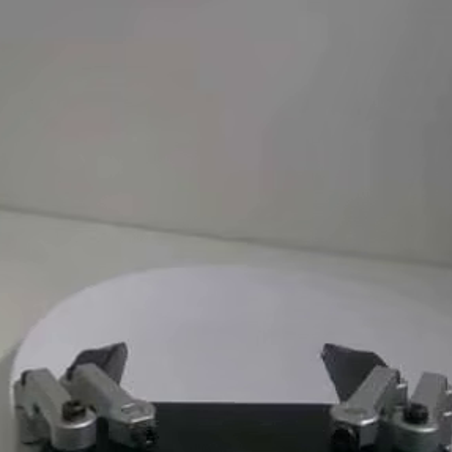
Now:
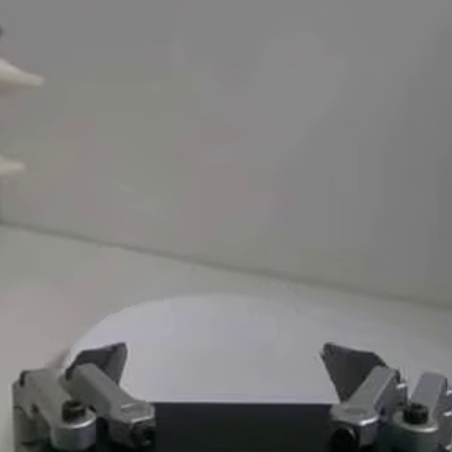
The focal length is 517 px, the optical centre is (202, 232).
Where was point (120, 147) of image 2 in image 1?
[95, 120]
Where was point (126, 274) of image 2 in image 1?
[107, 250]
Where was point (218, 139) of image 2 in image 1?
[194, 105]
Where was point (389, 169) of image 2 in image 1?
[373, 126]
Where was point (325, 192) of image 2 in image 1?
[308, 155]
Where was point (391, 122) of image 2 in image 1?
[373, 77]
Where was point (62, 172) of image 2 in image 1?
[38, 149]
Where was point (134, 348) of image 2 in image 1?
[104, 325]
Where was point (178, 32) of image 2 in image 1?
out of view
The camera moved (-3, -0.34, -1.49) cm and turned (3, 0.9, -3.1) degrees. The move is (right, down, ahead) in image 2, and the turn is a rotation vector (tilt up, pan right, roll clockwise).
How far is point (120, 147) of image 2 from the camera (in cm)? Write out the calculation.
In image 1: (95, 120)
Lens distortion: small
Corrected for the turn = (95, 120) rotated by (-3, -0.9, 3.1) degrees = (93, 142)
Shift in x = 93 - 120 = -27 px
Pixels from centre = 93 - 202 = -109 px
Depth = (focal length · move right - pixels from centre · move ahead) / shift = (517 · (-3) - (-109) · (-1.49)) / (-27) = (-1551 - 162.41) / (-27) = -1713.41 / (-27) = 63.5 cm
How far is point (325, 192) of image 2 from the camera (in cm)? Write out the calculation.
In image 1: (308, 155)
Lens distortion: small
Corrected for the turn = (308, 155) rotated by (-3, -0.9, 3.1) degrees = (302, 188)
Shift in x = 302 - 325 = -23 px
Pixels from centre = 302 - 202 = 100 px
Depth = (focal length · move right - pixels from centre · move ahead) / shift = (517 · (-3) - 100 · (-1.49)) / (-23) = (-1551 - (-149)) / (-23) = -1402 / (-23) = 61.0 cm
